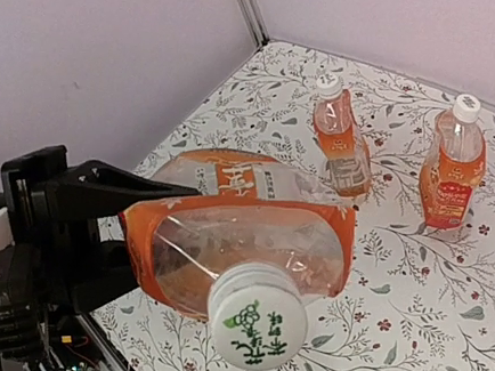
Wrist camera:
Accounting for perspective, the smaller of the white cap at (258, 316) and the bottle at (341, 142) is the white cap.
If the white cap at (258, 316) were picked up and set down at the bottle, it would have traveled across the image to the right.
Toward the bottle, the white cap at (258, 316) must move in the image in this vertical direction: up.
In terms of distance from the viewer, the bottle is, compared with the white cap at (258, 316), farther.
